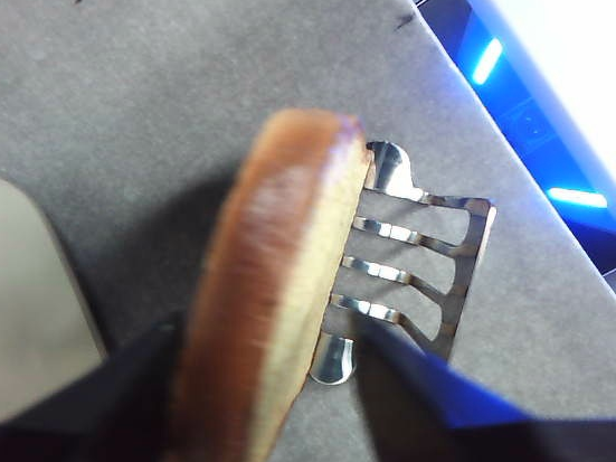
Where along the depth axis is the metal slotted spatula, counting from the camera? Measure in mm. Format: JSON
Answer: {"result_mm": 239}
